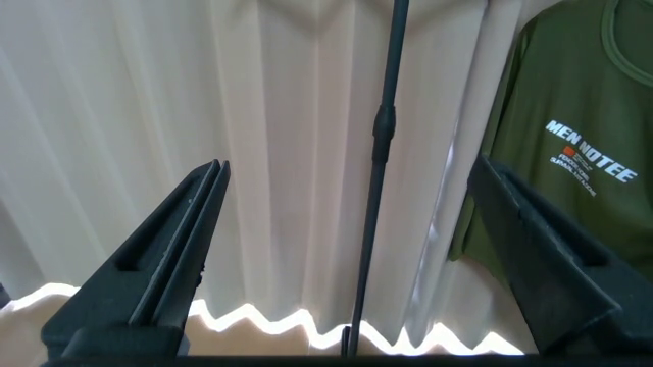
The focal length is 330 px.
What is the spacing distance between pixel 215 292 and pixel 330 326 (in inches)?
15.03

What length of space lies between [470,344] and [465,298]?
19.0 centimetres

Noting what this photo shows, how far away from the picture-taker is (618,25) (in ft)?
1.579

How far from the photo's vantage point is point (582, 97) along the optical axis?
1.757ft

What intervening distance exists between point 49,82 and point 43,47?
0.246 ft

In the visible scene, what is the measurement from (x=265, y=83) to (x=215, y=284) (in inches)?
26.82

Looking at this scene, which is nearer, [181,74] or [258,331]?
[181,74]

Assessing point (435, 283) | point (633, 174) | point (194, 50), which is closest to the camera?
point (633, 174)

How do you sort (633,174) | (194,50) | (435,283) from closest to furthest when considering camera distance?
(633,174), (194,50), (435,283)

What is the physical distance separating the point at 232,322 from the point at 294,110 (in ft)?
2.622

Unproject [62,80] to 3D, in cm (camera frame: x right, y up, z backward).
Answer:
(-56.0, 21.7, -72.7)

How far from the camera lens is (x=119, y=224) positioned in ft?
3.149

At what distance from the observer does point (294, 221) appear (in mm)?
887

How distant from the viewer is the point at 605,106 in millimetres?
508

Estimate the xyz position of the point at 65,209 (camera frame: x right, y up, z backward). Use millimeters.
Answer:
(-731, -83, -958)

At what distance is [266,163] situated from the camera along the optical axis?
76.7 centimetres

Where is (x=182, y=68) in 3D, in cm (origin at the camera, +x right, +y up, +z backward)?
(-28.3, 22.7, -68.2)

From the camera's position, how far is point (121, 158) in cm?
82.1

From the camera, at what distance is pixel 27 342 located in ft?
3.571

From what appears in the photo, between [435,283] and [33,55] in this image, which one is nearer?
[33,55]

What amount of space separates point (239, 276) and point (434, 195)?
25.65 inches

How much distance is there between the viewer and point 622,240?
51.0 cm

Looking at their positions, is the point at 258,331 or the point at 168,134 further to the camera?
the point at 258,331
